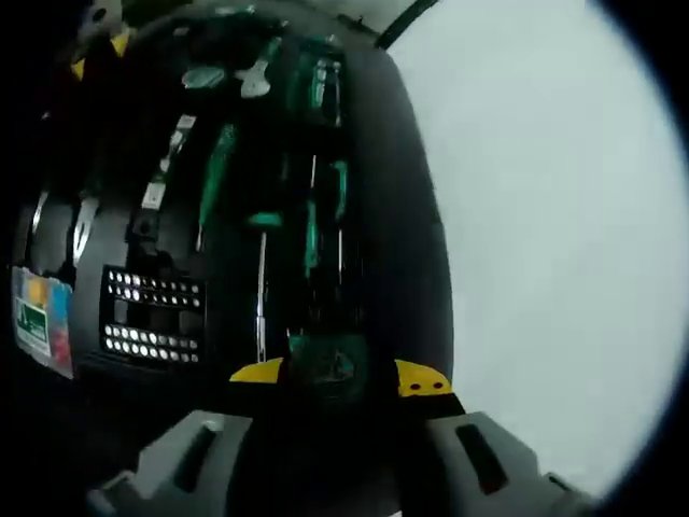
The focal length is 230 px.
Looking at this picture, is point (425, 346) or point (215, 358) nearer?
point (215, 358)

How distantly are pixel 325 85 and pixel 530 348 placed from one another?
43.9cm

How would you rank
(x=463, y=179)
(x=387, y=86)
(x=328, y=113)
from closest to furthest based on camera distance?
1. (x=328, y=113)
2. (x=463, y=179)
3. (x=387, y=86)

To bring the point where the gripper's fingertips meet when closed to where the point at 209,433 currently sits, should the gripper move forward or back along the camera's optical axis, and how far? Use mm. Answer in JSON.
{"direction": "back", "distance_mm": 87}

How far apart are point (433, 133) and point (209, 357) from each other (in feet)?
1.693

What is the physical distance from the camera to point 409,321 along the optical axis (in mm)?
239

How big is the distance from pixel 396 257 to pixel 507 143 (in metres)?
0.272

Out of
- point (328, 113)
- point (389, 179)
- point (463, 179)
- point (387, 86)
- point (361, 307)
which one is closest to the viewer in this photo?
point (361, 307)

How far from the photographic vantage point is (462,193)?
33.6 cm

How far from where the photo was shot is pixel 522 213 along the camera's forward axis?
0.777ft

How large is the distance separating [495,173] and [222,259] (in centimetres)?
37.5

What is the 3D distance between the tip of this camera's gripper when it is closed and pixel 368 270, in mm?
95

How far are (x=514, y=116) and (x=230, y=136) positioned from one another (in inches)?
16.03

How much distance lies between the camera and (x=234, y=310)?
139 millimetres

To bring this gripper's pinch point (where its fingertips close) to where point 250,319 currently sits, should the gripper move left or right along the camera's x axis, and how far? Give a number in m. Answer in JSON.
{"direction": "left", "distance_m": 0.075}

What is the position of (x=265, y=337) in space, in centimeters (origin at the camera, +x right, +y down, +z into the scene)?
(-5.4, 5.5, 14.5)

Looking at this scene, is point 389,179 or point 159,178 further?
point 389,179

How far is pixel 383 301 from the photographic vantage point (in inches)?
8.49

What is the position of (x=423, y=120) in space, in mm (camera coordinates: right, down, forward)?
(182, -318, 426)

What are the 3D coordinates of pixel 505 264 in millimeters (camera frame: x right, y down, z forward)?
(221, 7, 255)

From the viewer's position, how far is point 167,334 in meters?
0.110

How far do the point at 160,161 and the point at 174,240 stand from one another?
0.074 m

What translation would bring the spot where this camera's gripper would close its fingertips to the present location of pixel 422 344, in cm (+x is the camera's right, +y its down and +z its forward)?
(8.4, 4.7, 12.1)

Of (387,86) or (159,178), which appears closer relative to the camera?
(159,178)

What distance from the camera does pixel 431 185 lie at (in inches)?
14.01

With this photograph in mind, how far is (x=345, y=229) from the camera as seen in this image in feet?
0.681

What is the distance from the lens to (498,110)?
0.261 meters
